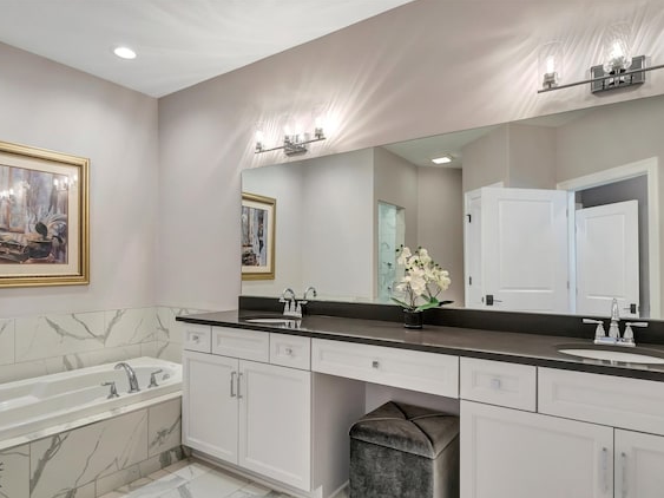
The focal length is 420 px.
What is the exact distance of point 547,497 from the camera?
147 centimetres

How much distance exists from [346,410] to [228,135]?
2.18 metres

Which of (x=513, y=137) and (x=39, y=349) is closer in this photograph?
(x=513, y=137)

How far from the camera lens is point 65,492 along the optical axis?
2.17m

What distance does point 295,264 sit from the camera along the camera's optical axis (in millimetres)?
2844

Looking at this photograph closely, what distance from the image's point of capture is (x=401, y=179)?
2430 mm

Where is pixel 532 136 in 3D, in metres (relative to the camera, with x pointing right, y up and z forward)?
(0.96, 0.54, 2.03)

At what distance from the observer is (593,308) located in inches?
73.4

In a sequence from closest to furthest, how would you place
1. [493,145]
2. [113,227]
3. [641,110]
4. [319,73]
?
[641,110] → [493,145] → [319,73] → [113,227]

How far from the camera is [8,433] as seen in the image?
2015 millimetres

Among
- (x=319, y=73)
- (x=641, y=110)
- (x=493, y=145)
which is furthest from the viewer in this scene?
(x=319, y=73)

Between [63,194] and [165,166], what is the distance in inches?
32.9

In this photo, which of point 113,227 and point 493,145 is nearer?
point 493,145

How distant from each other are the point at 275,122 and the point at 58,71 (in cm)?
161

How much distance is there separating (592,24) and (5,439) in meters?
3.30

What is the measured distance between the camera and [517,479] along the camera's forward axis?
5.00 ft

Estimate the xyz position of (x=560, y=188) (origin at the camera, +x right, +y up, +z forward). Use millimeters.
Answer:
(1060, 282, 1965)

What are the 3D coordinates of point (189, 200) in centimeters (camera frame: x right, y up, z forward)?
(-117, 40, 346)

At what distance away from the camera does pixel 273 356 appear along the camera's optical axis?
7.29 ft

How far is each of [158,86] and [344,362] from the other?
2798 millimetres

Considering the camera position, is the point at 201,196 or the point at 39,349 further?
the point at 201,196

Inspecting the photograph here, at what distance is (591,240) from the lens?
1.89 metres

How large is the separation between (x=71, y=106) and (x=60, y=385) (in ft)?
6.50
